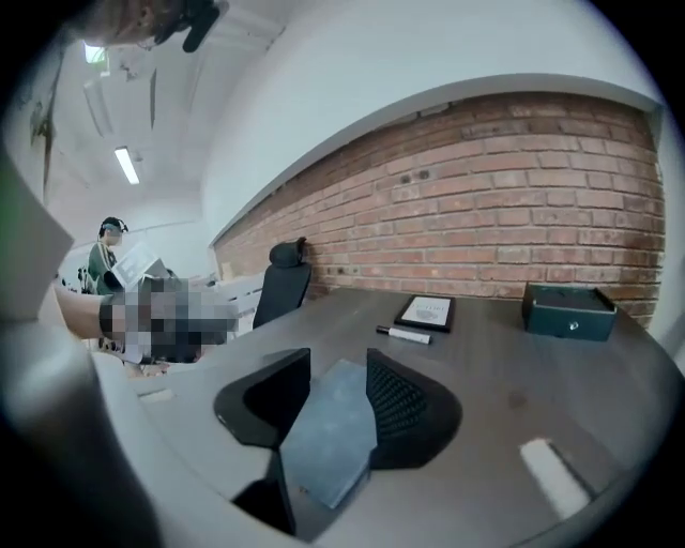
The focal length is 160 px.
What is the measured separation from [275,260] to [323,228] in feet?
1.321

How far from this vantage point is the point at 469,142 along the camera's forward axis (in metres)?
0.356

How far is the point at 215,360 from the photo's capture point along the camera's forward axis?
0.351m

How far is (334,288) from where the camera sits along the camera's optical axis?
0.914 metres

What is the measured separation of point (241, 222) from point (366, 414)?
6.808 feet

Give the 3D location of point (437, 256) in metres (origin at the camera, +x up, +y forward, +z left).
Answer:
(0.058, 0.533, -0.350)

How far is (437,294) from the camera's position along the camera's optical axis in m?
0.559

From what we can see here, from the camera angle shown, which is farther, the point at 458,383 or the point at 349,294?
the point at 349,294

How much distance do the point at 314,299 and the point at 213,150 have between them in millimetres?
2792

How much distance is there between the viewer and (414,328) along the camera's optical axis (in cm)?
39.3

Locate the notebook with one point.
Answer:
(333, 429)

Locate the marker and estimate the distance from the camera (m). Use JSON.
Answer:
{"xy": [406, 335], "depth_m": 0.361}

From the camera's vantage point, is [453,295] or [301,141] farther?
[301,141]

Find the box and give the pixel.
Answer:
[567,311]

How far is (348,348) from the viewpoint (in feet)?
1.210

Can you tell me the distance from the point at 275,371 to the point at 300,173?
1.052 meters

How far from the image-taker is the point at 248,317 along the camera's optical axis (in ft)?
4.437

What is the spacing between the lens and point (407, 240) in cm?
59.2

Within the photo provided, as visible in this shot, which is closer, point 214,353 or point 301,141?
point 214,353

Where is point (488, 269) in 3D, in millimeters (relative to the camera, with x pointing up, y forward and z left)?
(11, 426, -490)
